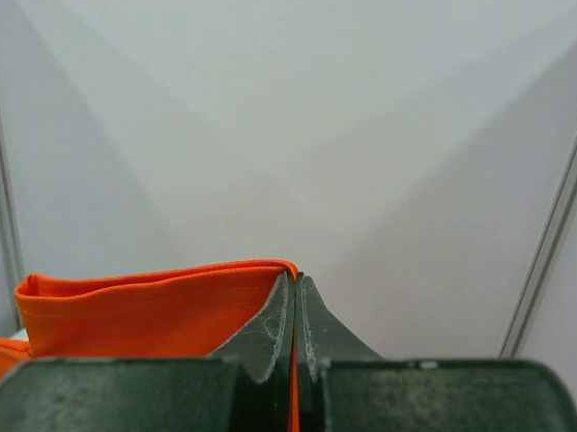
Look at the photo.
Prompt: How far is the surface at 289,98 from me, looking through this camera? Use cm.
Response: About 75.7 centimetres.

Prompt: From the camera's point of view, is the surface at 419,83 more than 30 centimetres away?
Response: Yes.

Prompt: Tell me the distance from the camera to the surface at 110,194. Use cm.
Response: About 92.9 centimetres.

Prompt: need distance the surface at 171,76 to the surface at 419,83
Use cm.
Response: About 46.6 centimetres.

